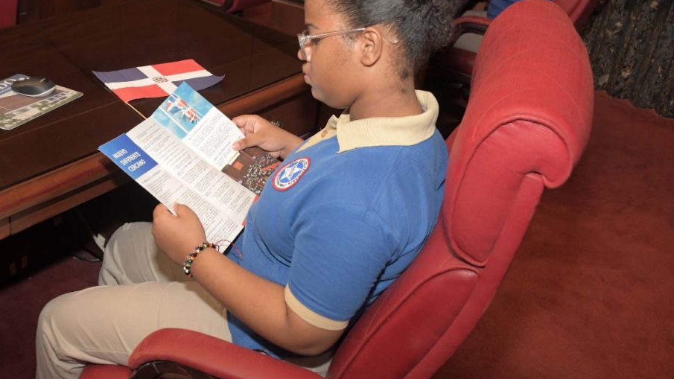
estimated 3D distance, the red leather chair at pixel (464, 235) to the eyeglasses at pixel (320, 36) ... 1.5 feet
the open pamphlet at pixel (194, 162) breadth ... 0.7 feet
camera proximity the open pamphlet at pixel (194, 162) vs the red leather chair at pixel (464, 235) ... The red leather chair
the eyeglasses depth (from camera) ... 6.2 feet
